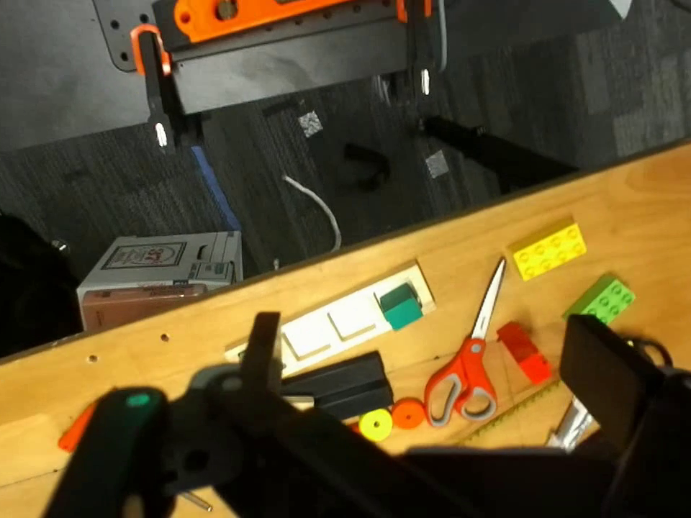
Tell me: the spot at pixel (575, 83) or the spot at pixel (39, 142), which is nearer the camera? Answer in a sentence.
Between the spot at pixel (575, 83) and the spot at pixel (39, 142), the lens is nearest to the spot at pixel (39, 142).

What's the camera's distance to the spot at pixel (42, 236)? Round it. Answer in a sentence.
The spot at pixel (42, 236) sits 1.4 metres from the camera.

How much distance separates the camera from the spot at pixel (417, 108)? Round it. Answer in a sentence.
The spot at pixel (417, 108) appears at a camera distance of 1.3 metres.

What is the depth value of the spot at pixel (13, 198)? Round it. Answer in a sentence.
The spot at pixel (13, 198) appears at a camera distance of 1.3 metres.

